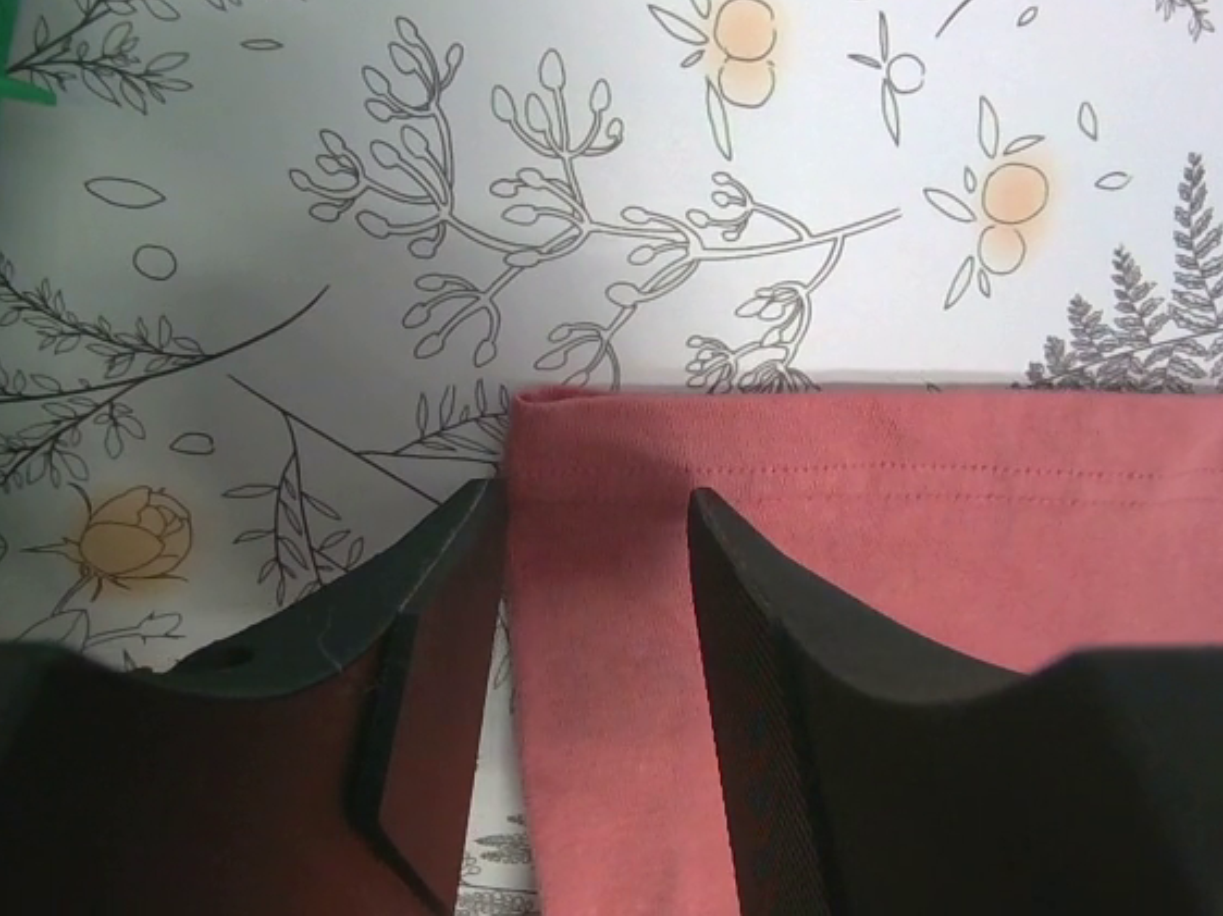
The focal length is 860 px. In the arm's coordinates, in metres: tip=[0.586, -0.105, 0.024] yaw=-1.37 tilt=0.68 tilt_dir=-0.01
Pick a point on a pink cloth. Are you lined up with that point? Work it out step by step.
Pink cloth: at (1028, 525)
Spot straight below the gripper: (585, 496)
Error right in the image ~ 0.089 m
Error up in the image ~ -0.011 m
Image right, in the arm's axes = (cos(yaw), sin(yaw)) = (cos(-1.37), sin(-1.37)) = (0.199, -0.980)
Image up, in the arm's axes = (-sin(yaw), cos(yaw)) = (0.980, 0.199)
Move = error right * image right + error up * image up = 0.089 * (0.199, -0.980) + (-0.011) * (0.980, 0.199) = (0.007, -0.089) m
New position = tip + move = (0.586, -0.105) + (0.007, -0.089) = (0.593, -0.194) m
Length of the move = sqrt(0.007**2 + (-0.089)**2) = 0.089 m
Lined up (within 0.02 m)? 0.089 >= 0.02, so no
